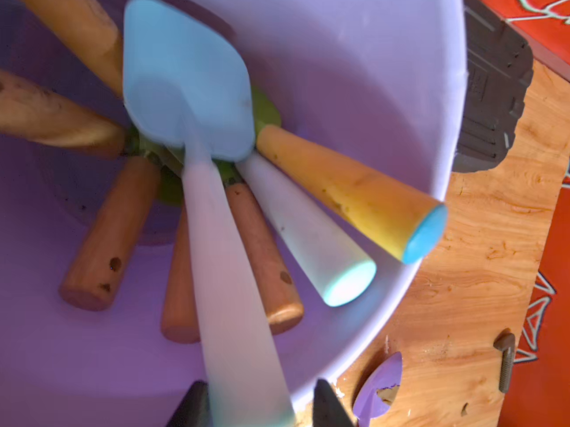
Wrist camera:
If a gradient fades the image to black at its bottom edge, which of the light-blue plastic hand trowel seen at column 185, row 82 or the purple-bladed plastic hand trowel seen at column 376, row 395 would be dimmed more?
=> the purple-bladed plastic hand trowel
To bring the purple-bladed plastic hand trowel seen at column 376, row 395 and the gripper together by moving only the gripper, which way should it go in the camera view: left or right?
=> right
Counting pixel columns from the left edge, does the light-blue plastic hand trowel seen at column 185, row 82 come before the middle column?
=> yes
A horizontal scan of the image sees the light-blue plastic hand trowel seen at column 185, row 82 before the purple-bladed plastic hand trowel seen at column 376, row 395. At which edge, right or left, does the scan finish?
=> right
